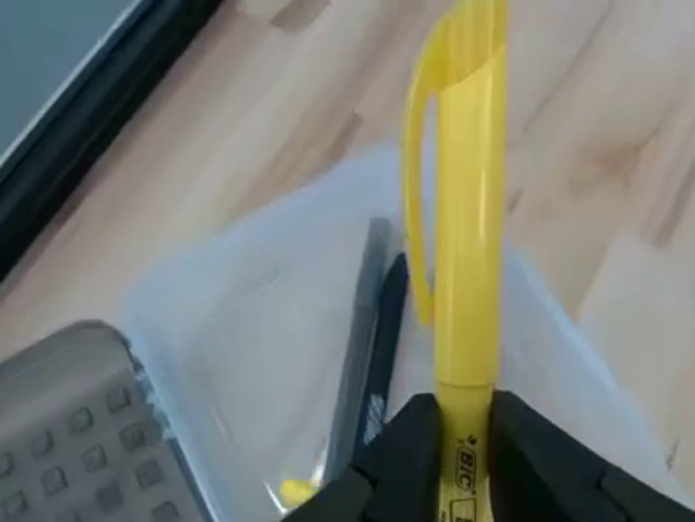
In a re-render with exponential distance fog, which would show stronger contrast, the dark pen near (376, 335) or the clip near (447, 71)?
The clip
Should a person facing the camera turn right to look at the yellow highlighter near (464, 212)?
No
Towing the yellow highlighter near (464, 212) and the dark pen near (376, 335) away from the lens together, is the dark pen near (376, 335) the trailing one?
No
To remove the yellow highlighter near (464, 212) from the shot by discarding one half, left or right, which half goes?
Right
